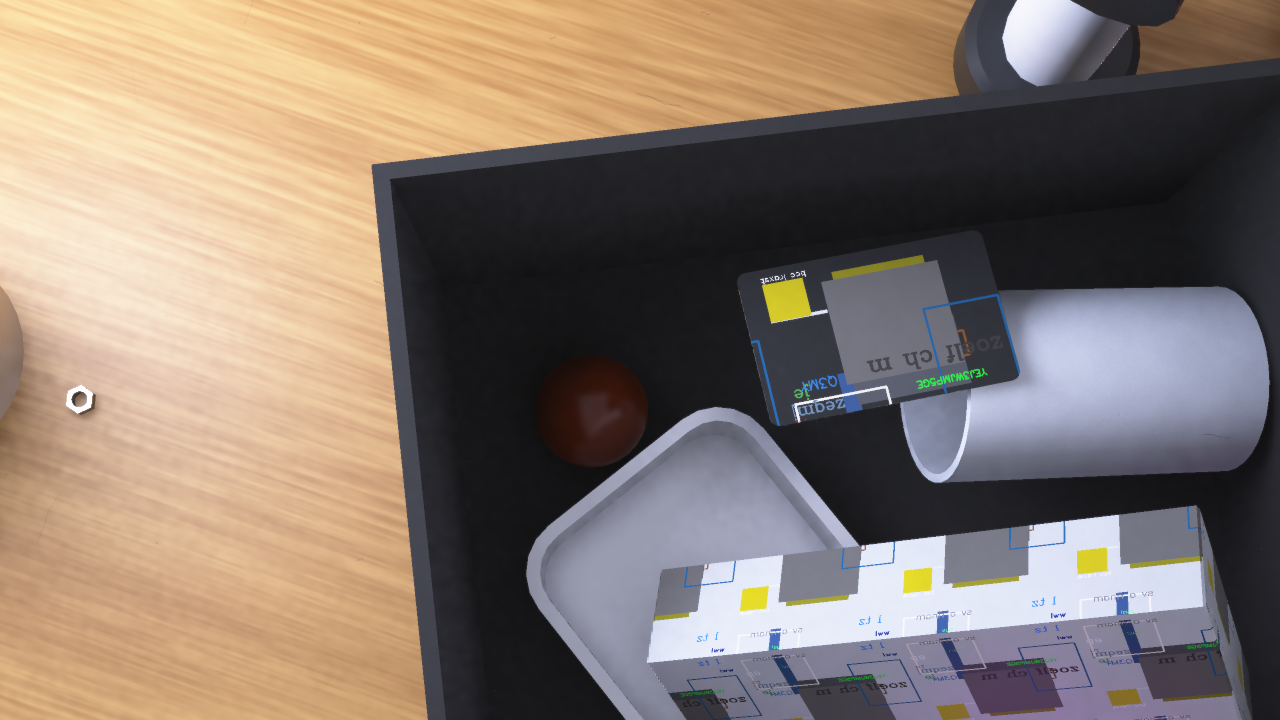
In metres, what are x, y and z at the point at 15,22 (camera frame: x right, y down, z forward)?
(-0.254, -0.137, 0.784)

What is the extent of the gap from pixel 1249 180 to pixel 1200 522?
0.151 metres

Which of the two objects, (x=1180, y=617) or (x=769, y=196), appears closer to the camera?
(x=1180, y=617)

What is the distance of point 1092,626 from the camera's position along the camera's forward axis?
0.572 m

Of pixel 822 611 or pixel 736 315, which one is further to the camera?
pixel 736 315

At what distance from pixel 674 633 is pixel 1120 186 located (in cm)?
25.4

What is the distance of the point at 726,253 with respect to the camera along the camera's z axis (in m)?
0.763

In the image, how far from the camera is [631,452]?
752mm

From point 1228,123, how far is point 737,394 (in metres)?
0.212

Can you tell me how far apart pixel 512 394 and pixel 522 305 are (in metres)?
0.036

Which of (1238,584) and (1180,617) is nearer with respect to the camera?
(1180,617)

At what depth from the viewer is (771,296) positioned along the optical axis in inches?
25.44

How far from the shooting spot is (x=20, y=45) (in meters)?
0.782

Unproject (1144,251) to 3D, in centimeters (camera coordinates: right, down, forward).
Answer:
(20.0, -4.3, 76.6)

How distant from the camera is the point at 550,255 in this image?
2.392ft

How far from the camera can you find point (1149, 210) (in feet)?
2.521

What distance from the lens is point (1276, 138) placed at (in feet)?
2.099
